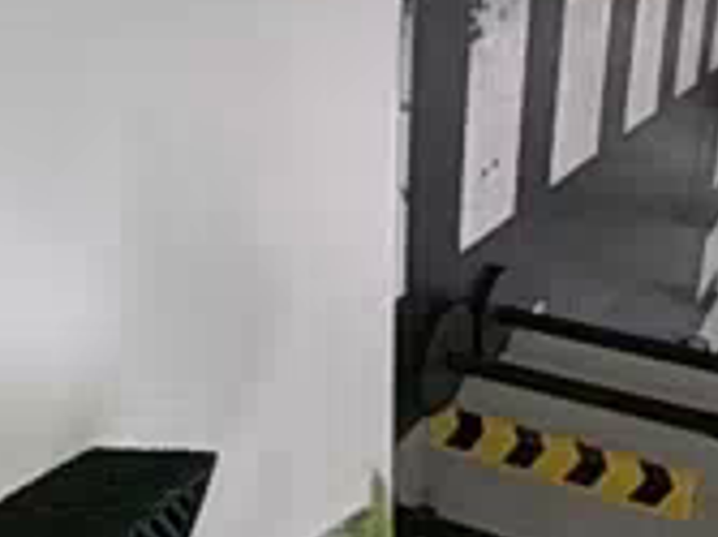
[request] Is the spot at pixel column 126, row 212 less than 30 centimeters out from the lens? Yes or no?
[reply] no
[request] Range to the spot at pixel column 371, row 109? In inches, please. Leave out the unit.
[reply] 25.8
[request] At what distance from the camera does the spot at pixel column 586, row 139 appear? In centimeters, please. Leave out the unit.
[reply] 356.4
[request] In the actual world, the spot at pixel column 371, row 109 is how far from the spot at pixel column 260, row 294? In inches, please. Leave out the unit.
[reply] 6.1
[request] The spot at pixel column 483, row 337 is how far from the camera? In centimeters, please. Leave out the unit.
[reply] 300.2
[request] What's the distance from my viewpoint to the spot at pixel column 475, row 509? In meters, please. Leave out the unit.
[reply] 2.825
